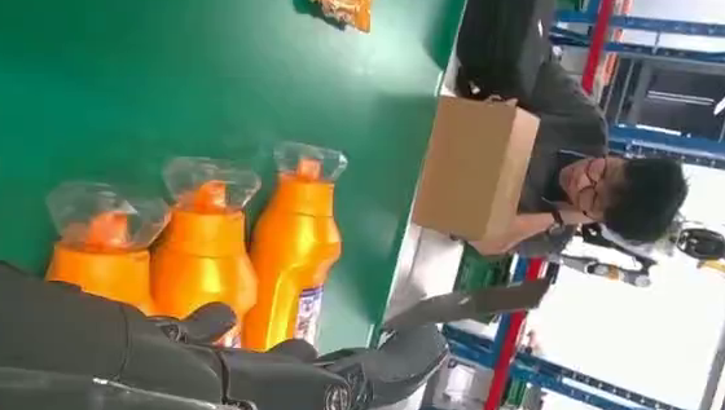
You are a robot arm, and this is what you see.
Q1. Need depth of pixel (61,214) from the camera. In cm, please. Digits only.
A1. 26.5

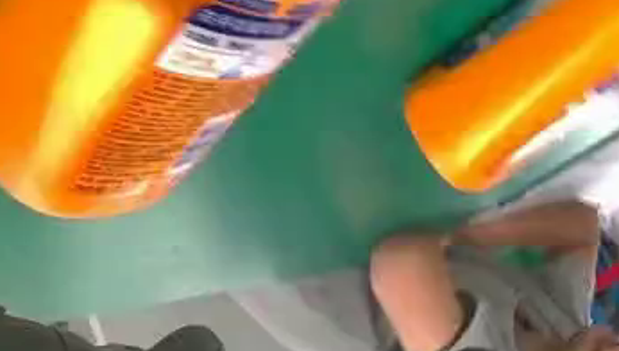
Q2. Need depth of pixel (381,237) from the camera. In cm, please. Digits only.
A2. 83.6

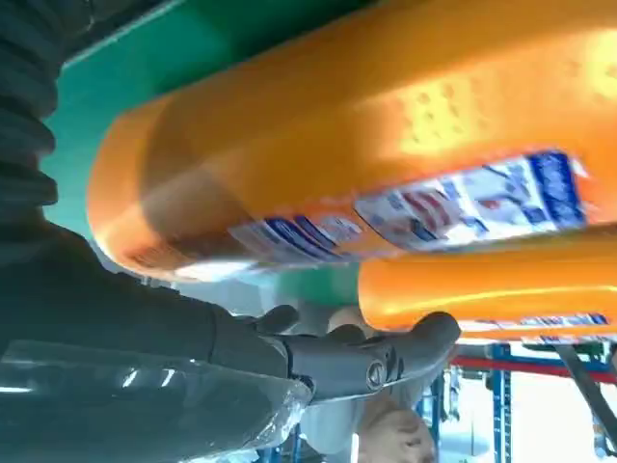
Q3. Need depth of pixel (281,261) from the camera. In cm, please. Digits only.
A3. 15.1

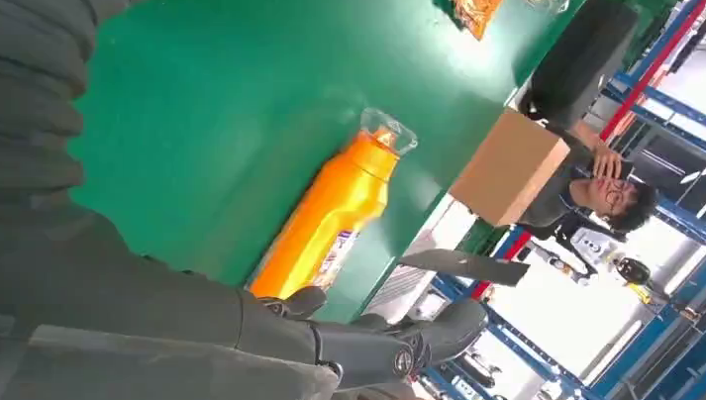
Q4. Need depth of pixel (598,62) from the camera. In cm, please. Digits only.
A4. 80.2

